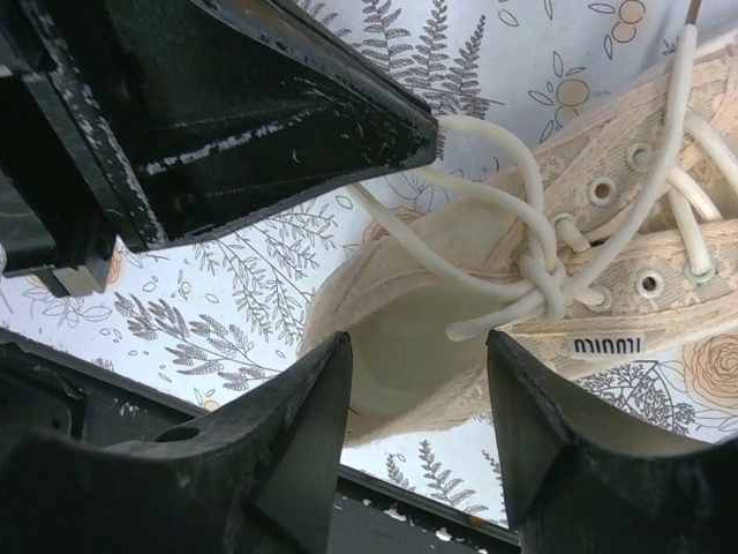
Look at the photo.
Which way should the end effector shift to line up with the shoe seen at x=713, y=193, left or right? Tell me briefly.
Should be right.
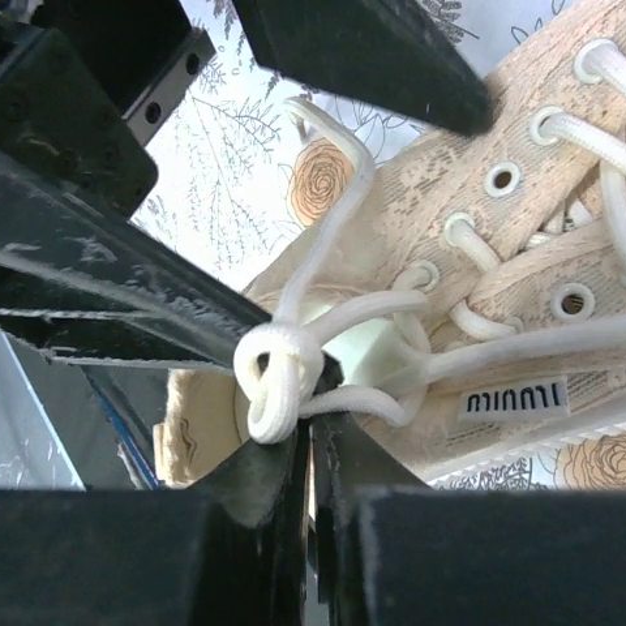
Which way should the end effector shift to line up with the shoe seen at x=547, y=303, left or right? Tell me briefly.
Should be right.
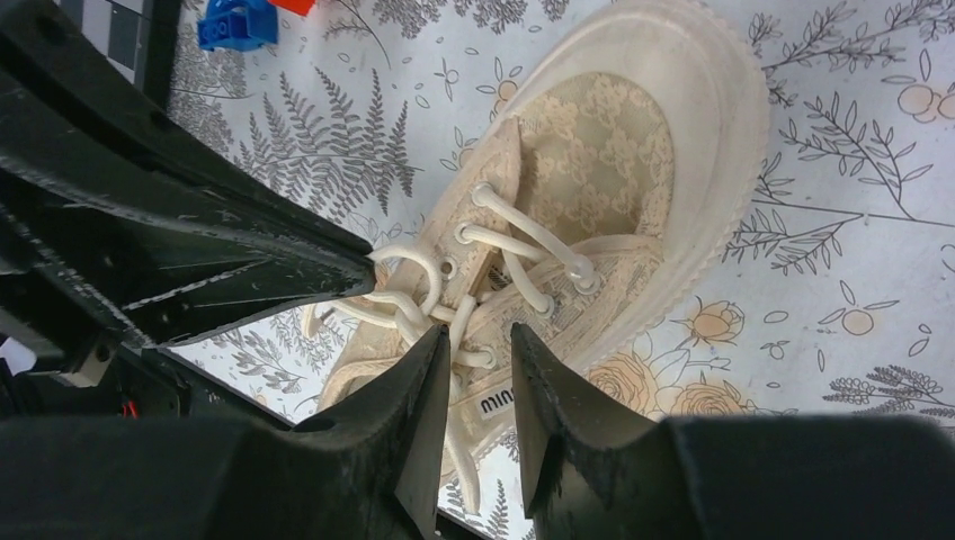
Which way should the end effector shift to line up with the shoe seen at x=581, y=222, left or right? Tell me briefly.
Should be right.
